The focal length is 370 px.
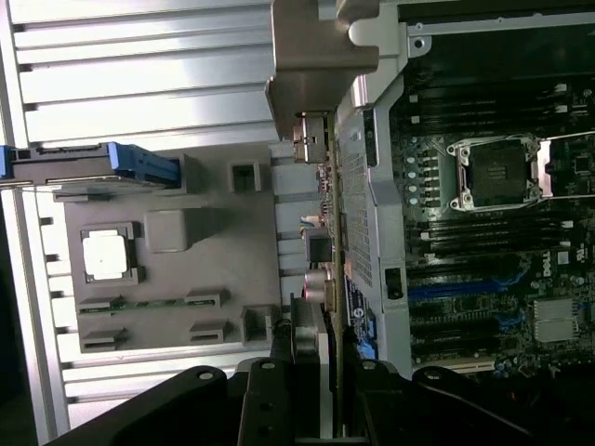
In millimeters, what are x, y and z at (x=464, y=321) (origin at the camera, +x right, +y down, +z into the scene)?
(177, 100, 383)

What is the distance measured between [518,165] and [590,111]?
0.307ft

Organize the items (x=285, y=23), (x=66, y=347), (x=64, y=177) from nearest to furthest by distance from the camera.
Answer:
(x=285, y=23) < (x=64, y=177) < (x=66, y=347)

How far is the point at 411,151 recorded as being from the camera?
36.9cm

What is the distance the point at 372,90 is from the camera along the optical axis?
0.728 ft

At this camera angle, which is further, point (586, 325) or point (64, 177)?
point (586, 325)

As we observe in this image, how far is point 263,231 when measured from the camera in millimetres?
386

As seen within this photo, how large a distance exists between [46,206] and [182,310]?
0.183 m

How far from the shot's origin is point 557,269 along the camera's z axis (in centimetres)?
38.2

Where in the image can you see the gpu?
(326, 242)

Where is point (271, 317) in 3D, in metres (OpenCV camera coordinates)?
(-0.025, 0.089, 0.363)

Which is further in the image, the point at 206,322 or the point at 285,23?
the point at 206,322

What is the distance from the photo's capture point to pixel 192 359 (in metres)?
0.398

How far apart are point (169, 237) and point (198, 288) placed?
15.6 centimetres

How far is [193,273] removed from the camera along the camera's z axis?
38.6cm

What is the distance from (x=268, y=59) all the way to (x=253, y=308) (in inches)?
10.29

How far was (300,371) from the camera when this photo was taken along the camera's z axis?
4.47 inches

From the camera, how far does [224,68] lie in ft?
1.244
